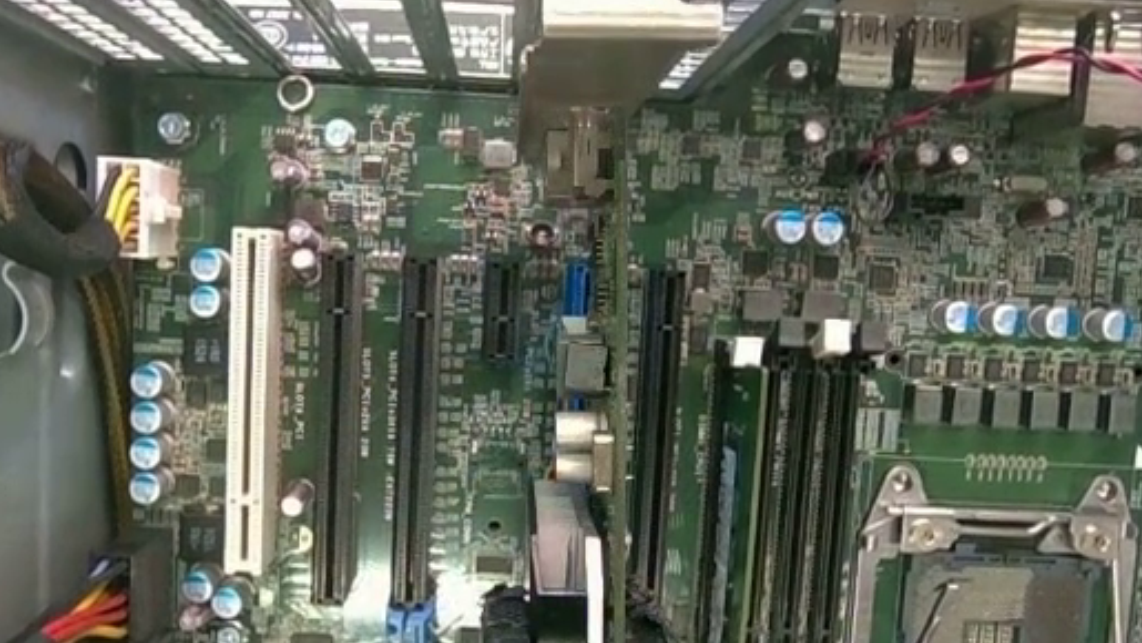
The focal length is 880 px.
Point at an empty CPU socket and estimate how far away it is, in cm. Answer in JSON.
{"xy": [990, 635], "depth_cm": 23.3}
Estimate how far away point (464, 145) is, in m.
0.220
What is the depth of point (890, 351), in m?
0.228
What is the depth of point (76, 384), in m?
0.211
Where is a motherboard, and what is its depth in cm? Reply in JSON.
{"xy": [477, 227], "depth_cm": 22.3}
